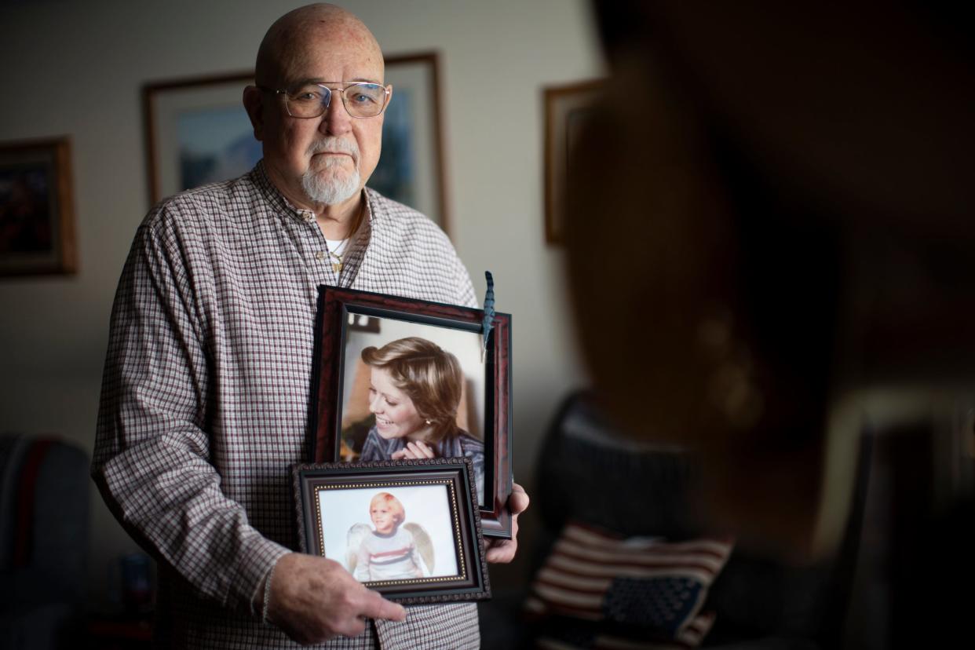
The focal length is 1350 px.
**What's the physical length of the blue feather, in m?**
approx. 0.11m

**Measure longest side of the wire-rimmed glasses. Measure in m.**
approx. 0.15m

